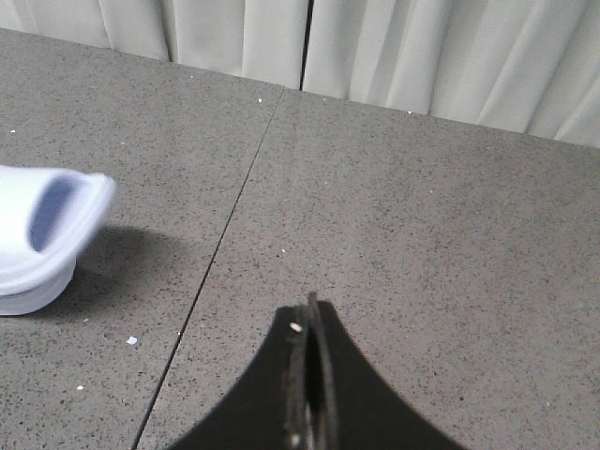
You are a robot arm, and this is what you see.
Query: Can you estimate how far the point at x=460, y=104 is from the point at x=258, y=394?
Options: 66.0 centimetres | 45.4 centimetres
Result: 66.0 centimetres
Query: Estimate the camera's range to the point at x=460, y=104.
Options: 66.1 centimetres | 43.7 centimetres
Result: 66.1 centimetres
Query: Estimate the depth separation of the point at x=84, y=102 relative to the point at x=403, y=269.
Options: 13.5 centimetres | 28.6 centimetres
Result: 13.5 centimetres
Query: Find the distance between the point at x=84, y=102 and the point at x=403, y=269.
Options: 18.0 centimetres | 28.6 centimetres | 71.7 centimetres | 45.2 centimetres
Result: 45.2 centimetres
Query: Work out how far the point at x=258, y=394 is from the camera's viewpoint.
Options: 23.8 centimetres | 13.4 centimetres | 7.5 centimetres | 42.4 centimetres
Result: 7.5 centimetres
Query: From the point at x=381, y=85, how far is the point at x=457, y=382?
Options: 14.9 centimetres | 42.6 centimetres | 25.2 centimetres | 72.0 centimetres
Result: 42.6 centimetres
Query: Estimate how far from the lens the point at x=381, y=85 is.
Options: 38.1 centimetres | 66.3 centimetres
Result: 66.3 centimetres
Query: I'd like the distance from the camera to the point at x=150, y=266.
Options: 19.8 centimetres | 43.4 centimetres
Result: 43.4 centimetres
